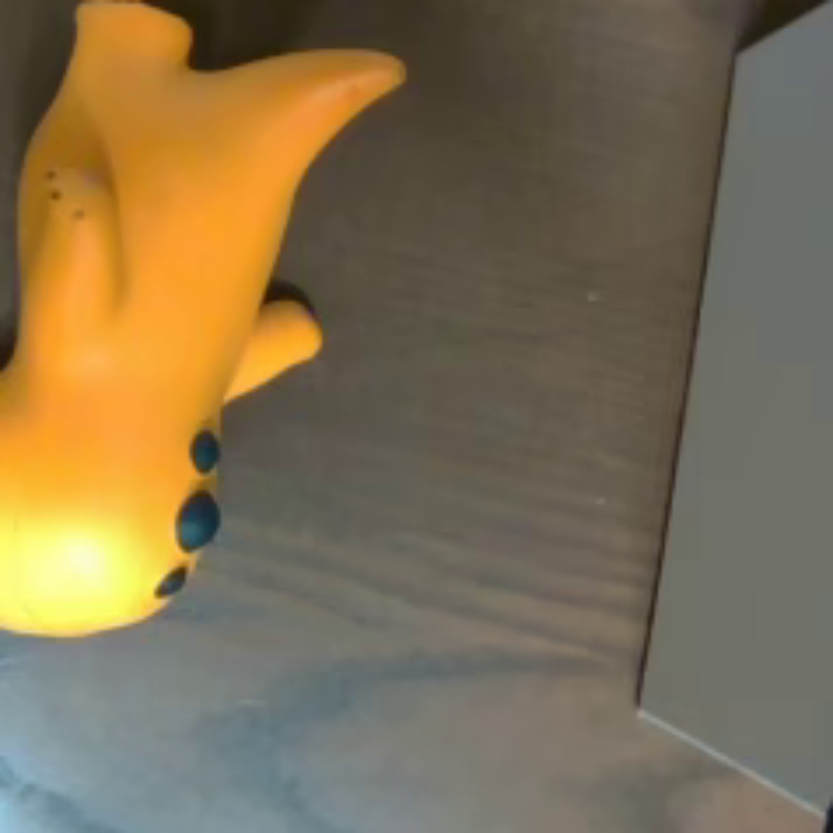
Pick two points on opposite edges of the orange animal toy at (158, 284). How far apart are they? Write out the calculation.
Real span ≈ 13.0 cm
Edges: (28, 632), (240, 69)
Span in the image = sqrt((240 - 28)^2 + (632 - 69)^2) = 602 px
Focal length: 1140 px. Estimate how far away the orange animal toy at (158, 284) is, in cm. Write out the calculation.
Distance from the camera = focal length * real span / span in the image = 1140 * 13.0 / 602 = 24.6 cm
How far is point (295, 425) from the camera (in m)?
0.30
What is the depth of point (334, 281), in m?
0.30
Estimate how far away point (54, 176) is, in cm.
21.6
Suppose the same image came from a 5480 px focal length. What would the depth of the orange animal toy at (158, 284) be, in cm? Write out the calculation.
Distance from the camera = focal length * real span / span in the image = 5480 * 13.0 / 602 = 118.3 cm
